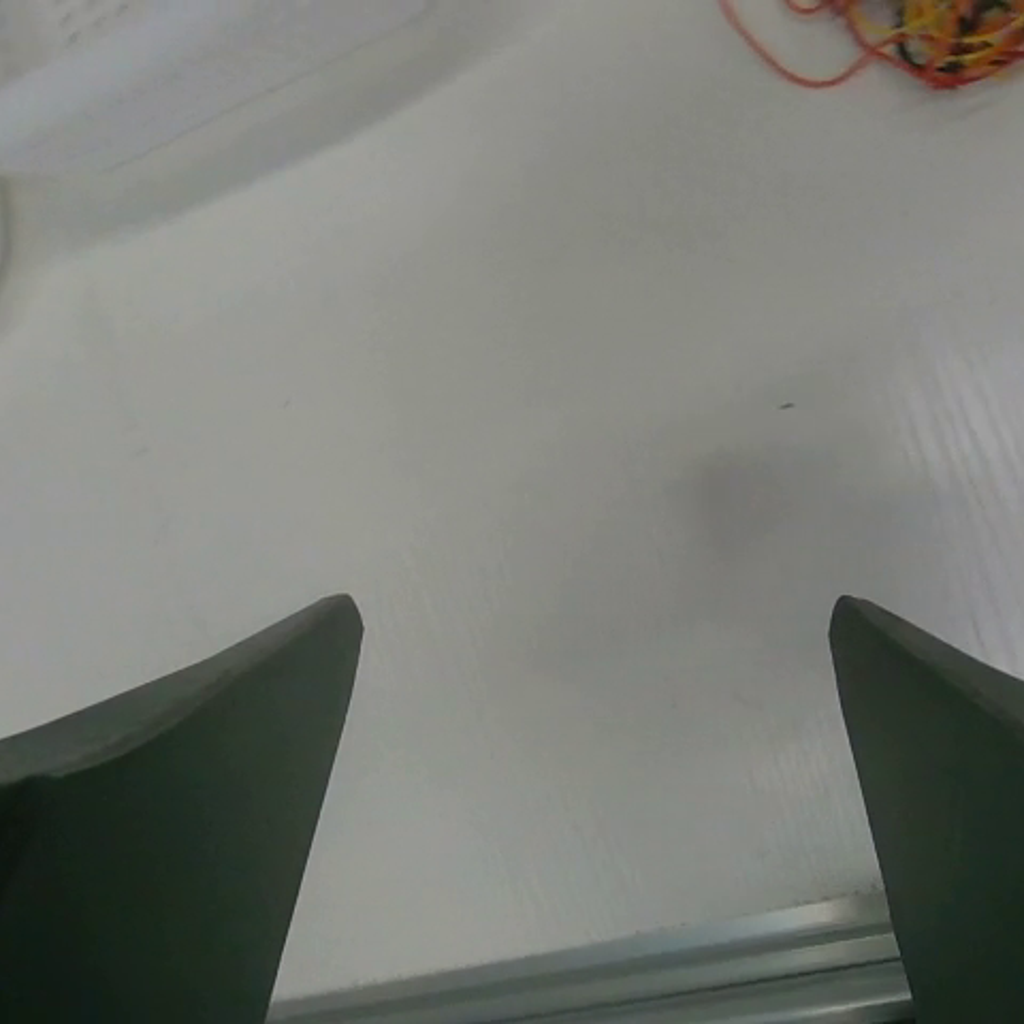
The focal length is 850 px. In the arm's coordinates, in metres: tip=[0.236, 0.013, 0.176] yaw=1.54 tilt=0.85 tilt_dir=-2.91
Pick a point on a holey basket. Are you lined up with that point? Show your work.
Holey basket: pixel (73, 73)
Going straight down, the gripper lands at: (740, 517)
Gap right in the picture ≈ -0.200 m
Gap up in the picture ≈ 0.145 m
Picture right, in the arm's axes = (cos(yaw), sin(yaw)) = (cos(1.54), sin(1.54)) = (0.031, 1.000)
Picture up, in the arm's axes = (-sin(yaw), cos(yaw)) = (-1.000, 0.031)
Move = gap right · picture right + gap up · picture up = -0.200 · (0.031, 1.000) + 0.145 · (-1.000, 0.031) = (-0.151, -0.196) m
New position = tip + move = (0.236, 0.013) + (-0.151, -0.196) = (0.085, -0.183) m
Distance to move = √((-0.151)² + (-0.196)²) = 0.247 m
Lined up (within 0.02 m)? 0.247 ≥ 0.02, so no
